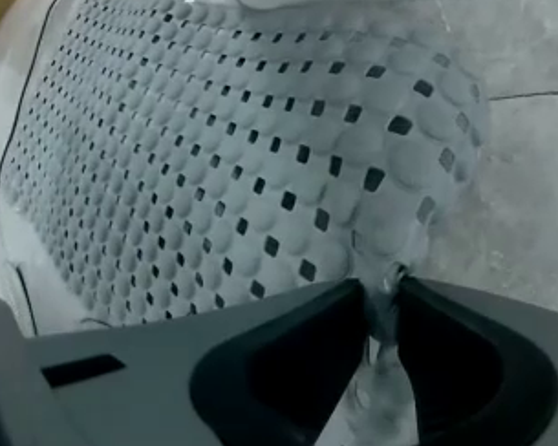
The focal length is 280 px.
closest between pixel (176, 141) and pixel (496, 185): pixel (496, 185)
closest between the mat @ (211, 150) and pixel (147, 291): mat @ (211, 150)
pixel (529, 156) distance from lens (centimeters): 12.7
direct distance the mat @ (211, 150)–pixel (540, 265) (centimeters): 22.7
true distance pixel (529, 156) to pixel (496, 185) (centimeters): 3.3
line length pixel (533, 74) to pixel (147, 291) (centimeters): 32.7
